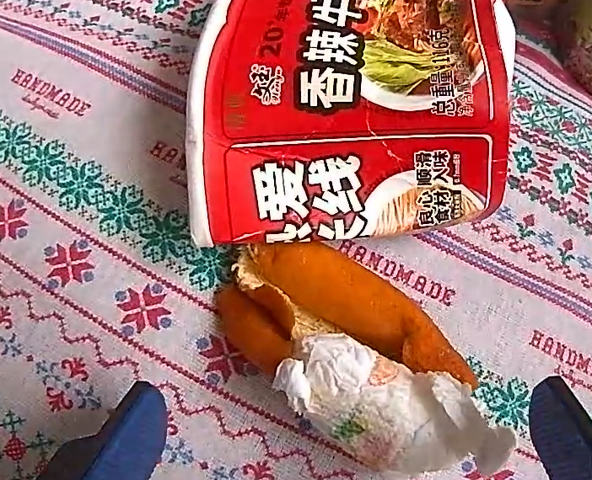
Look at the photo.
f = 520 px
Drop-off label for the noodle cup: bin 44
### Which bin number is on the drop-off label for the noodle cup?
The label says the noodle cup goes in bin 44.

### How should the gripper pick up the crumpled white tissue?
Pinch it gently around the middle so that it doesn't tear.

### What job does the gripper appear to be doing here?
Clearing trash off a table

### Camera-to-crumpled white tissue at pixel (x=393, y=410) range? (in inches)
From where the picture was taken, the crumpled white tissue at pixel (x=393, y=410) is about 4 inches away.

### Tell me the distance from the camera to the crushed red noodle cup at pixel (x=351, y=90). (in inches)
From the lens, the crushed red noodle cup at pixel (x=351, y=90) is about 5 inches away.

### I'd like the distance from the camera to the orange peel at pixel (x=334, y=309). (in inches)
The distance from the camera to the orange peel at pixel (x=334, y=309) is 5 inches.

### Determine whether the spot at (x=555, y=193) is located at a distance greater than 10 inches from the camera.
Nope.

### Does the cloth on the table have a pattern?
Yes, it does.

